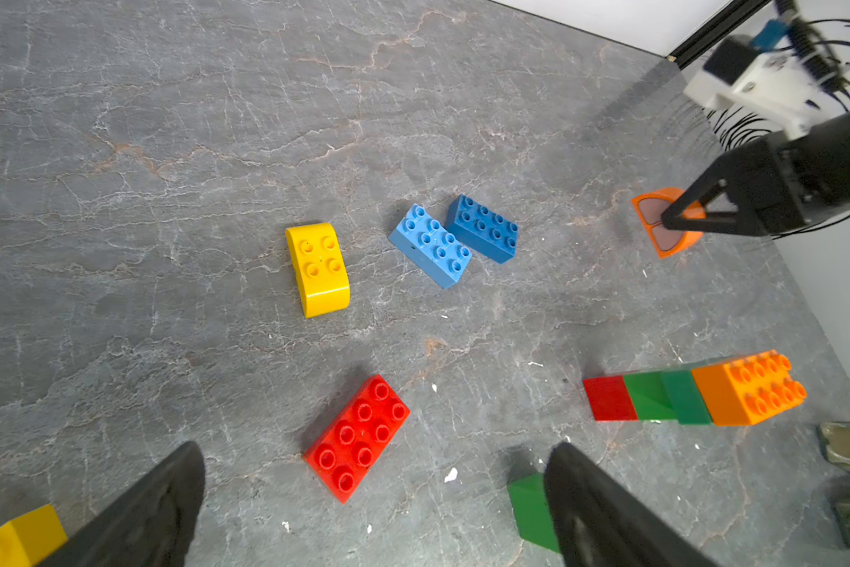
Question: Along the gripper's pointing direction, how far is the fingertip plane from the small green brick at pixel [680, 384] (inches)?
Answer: 4.3 inches

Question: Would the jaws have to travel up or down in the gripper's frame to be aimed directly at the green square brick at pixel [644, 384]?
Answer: Down

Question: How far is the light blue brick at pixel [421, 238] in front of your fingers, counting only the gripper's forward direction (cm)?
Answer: 19.3 centimeters

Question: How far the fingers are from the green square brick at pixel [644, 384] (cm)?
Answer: 26.5 centimeters

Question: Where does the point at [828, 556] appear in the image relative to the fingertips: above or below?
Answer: Below

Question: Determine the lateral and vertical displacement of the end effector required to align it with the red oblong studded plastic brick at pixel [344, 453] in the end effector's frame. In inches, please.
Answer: Left: 0.8 inches; down: 4.2 inches

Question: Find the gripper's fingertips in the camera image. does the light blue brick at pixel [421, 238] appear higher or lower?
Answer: Higher

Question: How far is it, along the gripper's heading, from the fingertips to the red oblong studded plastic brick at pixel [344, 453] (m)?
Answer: 0.075 meters

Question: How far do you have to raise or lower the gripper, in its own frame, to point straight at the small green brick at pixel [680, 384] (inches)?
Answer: Down: 3.6 inches

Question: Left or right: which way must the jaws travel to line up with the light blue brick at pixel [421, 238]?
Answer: Right

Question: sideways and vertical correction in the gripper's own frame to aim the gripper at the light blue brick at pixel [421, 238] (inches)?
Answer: Right: 1.4 inches; down: 1.2 inches

